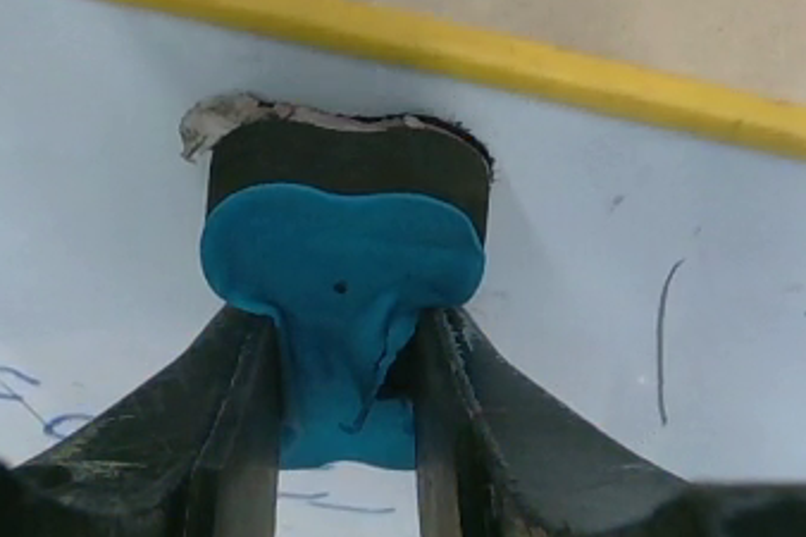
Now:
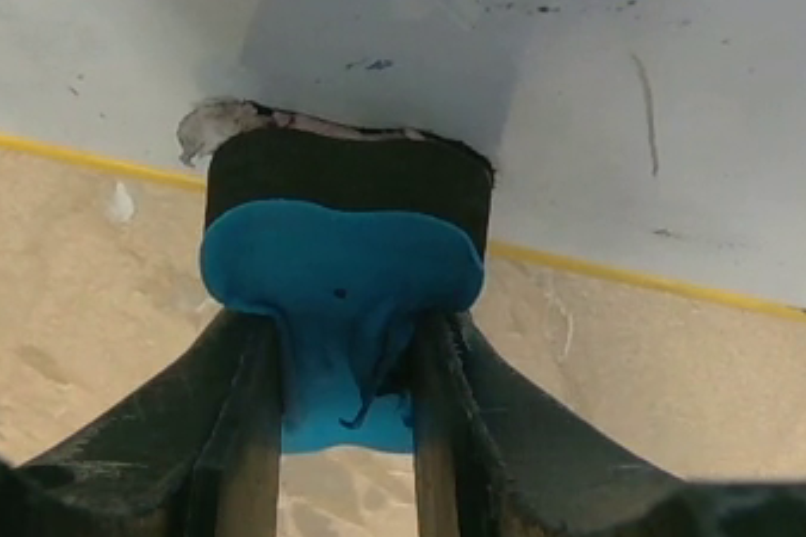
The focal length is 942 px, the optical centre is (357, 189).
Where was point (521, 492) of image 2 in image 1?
on the gripper
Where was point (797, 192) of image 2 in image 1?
hidden
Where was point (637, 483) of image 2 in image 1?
on the gripper
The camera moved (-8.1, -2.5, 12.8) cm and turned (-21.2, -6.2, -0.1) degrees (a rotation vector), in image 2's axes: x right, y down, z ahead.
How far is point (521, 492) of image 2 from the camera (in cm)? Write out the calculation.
Same point in image 1: it moves with the camera, so can't triangulate
Depth by eye ≈ 7.4 cm
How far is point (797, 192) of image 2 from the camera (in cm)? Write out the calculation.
Same point in image 1: hidden, so can't triangulate
Depth by eye ≈ 11.5 cm
